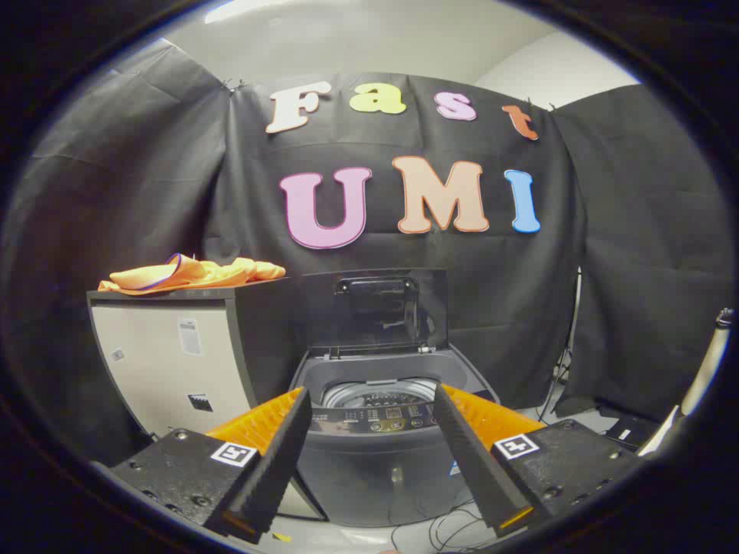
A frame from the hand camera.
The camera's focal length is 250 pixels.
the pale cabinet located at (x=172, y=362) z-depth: 298 millimeters
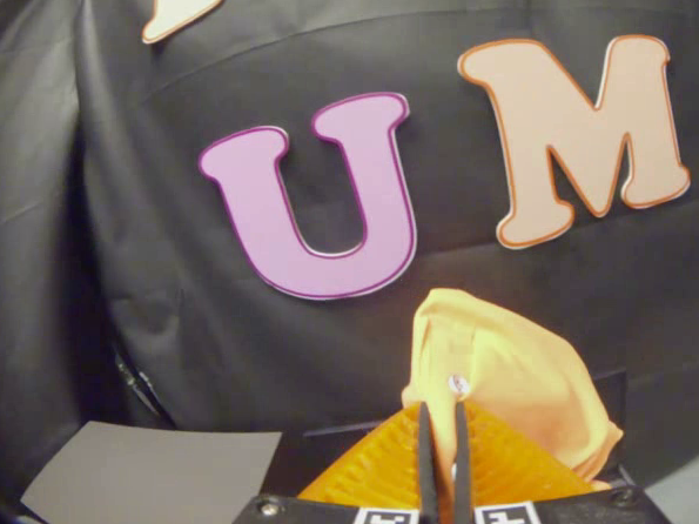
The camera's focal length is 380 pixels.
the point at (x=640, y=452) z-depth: 559 millimeters
